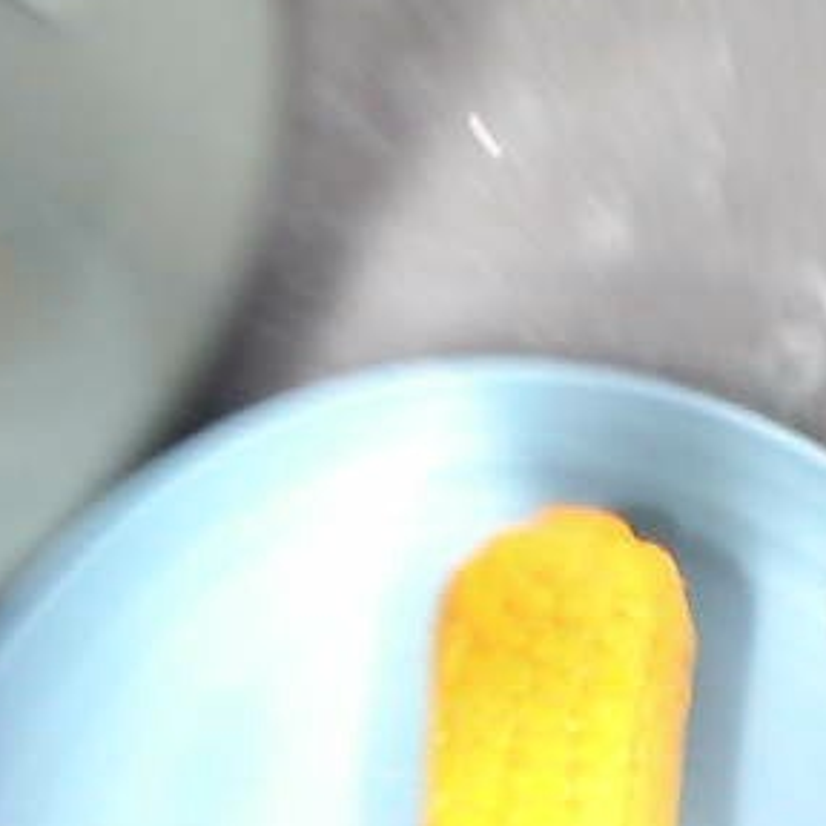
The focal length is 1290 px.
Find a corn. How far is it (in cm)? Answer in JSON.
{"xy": [563, 672], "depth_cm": 18.6}
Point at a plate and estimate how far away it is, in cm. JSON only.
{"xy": [162, 815], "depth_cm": 23.0}
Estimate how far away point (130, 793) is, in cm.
23.2
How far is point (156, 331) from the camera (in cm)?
22.5
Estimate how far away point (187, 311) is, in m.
0.232
